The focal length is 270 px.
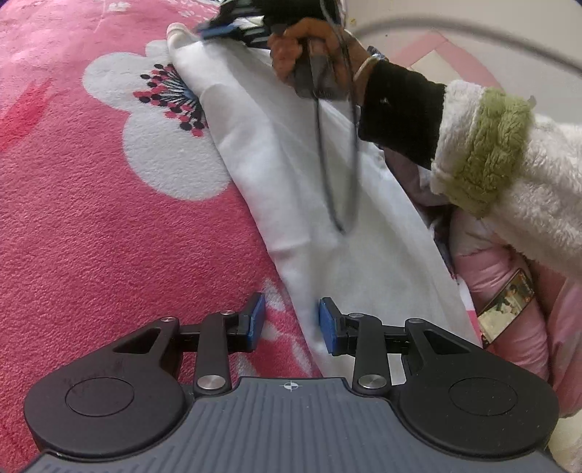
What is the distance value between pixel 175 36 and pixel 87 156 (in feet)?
0.71

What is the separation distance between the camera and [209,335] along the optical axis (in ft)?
0.28

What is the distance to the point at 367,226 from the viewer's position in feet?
0.81

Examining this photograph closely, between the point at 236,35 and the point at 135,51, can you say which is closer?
the point at 135,51

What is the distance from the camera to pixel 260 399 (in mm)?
55

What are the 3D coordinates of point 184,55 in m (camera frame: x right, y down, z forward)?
(-0.114, -0.196, 0.223)

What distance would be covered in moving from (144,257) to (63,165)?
0.08 m

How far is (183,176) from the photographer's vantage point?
16.5cm

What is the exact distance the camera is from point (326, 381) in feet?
0.21

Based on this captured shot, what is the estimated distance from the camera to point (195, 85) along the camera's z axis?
0.20m

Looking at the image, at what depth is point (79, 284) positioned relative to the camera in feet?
0.31

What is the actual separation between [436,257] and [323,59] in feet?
0.85

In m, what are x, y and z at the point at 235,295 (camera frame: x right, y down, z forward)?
(-0.031, 0.031, 0.147)

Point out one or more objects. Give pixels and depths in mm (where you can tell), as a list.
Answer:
- pink flowered blanket (108, 218): 119 mm
- white garment (291, 153)
- dark cable (325, 181)
- phone (505, 305): 381 mm

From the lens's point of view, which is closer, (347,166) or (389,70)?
(389,70)

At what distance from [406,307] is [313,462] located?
8.03 inches

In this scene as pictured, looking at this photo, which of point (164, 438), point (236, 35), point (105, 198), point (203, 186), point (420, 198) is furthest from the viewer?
point (420, 198)

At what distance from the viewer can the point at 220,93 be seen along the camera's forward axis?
0.20 metres
